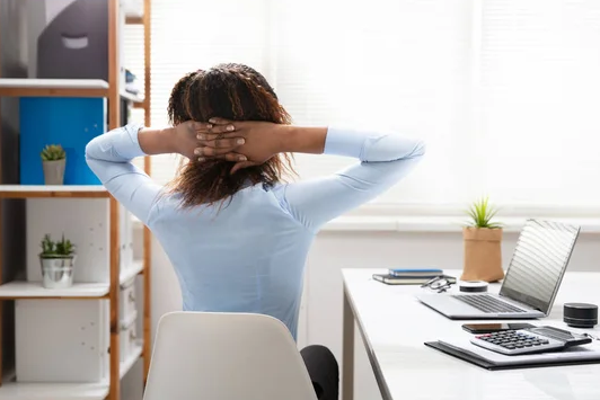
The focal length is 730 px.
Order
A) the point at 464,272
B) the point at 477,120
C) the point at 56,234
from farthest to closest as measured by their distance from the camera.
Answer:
the point at 477,120 > the point at 56,234 > the point at 464,272

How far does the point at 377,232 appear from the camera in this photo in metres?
3.14

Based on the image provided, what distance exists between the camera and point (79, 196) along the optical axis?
255 centimetres

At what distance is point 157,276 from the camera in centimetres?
317

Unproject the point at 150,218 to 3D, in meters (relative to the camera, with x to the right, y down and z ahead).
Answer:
(-0.33, 0.04, 1.60)

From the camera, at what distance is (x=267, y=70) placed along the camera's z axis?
3.19 meters

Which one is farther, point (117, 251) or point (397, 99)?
point (397, 99)

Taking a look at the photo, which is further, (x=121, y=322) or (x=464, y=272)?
(x=121, y=322)

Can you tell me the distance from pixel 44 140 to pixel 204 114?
122 centimetres

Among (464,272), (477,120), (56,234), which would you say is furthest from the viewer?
(477,120)

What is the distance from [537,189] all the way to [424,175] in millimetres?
497

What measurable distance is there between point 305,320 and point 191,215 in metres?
1.74

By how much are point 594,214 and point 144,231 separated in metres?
1.94

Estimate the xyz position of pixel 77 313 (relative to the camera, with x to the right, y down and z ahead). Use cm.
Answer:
(-81, 41, 266)

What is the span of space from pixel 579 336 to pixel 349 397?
1.22m

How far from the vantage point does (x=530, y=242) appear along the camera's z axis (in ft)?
6.33

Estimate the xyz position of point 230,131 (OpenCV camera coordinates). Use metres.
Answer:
(-0.15, -0.15, 1.58)

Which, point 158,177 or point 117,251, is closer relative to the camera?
point 117,251

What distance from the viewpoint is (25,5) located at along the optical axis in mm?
2813

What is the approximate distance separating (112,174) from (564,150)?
2125mm

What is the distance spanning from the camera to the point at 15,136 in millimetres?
2761

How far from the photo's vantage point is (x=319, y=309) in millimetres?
3176

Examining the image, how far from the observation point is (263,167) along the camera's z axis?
1649 millimetres
